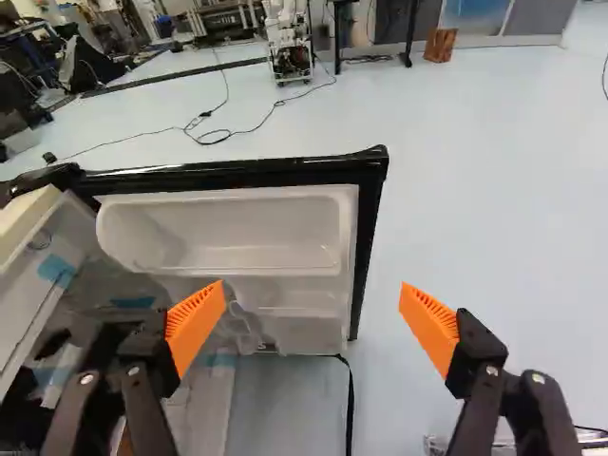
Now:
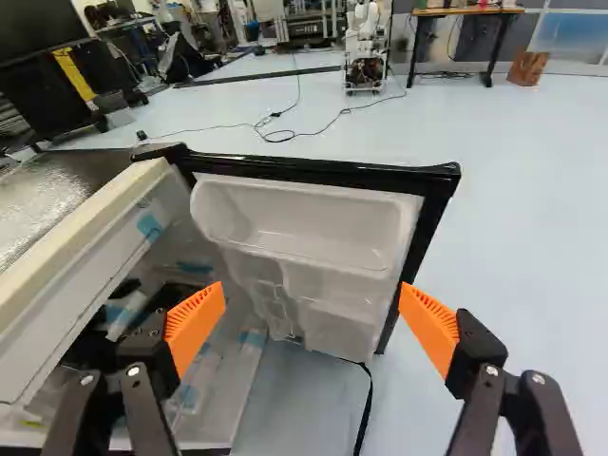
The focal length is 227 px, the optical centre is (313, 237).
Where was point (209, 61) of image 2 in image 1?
[119, 63]
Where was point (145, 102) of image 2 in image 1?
[49, 118]
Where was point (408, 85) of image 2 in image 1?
[336, 72]
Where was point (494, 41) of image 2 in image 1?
[408, 21]
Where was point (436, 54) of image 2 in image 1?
[357, 38]
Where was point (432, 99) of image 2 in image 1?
[361, 83]
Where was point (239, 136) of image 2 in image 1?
[168, 142]
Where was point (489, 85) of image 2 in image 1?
[409, 65]
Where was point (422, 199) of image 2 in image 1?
[356, 187]
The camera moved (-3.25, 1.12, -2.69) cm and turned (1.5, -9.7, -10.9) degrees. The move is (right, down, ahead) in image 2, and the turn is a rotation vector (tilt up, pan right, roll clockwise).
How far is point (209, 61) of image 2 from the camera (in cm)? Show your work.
Same point in image 1: (119, 63)
Lens distortion: too large to triangulate
Depth by eye ~ 458.0 cm
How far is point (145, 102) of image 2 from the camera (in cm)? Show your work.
Same point in image 1: (49, 118)
Lens distortion: too large to triangulate
Depth by eye ~ 359.9 cm
